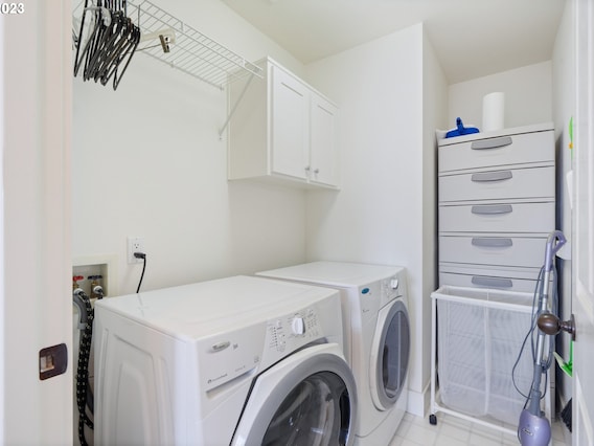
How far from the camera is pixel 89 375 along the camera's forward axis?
1278 mm

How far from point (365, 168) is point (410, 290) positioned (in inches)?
37.2

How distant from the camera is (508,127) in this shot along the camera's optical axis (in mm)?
2587

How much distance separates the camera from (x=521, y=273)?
1.86 metres

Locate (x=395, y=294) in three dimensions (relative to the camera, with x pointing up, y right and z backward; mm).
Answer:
(-426, 589, -1753)

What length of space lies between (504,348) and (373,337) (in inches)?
34.5

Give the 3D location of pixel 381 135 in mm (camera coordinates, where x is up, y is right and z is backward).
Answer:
(642, 624, -2184)

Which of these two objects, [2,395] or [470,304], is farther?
[470,304]

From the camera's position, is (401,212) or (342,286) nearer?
(342,286)

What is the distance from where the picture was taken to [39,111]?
1.84 ft

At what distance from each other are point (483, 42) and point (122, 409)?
3.02 m

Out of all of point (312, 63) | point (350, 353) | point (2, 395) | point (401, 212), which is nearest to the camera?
point (2, 395)

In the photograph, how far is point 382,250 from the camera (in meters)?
2.15

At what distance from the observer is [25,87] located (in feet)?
1.78

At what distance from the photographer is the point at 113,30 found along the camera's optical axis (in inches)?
38.2

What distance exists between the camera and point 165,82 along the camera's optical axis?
61.7 inches

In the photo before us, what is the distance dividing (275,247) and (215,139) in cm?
87

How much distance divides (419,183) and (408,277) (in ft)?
2.11

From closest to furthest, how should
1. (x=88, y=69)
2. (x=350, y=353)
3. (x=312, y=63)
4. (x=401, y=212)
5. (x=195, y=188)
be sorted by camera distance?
(x=88, y=69), (x=350, y=353), (x=195, y=188), (x=401, y=212), (x=312, y=63)

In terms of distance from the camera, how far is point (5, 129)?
0.52 metres

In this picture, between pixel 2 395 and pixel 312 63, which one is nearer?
pixel 2 395

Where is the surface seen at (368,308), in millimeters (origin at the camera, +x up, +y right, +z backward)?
(-417, 353, -1450)

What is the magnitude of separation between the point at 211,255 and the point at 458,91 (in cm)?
271
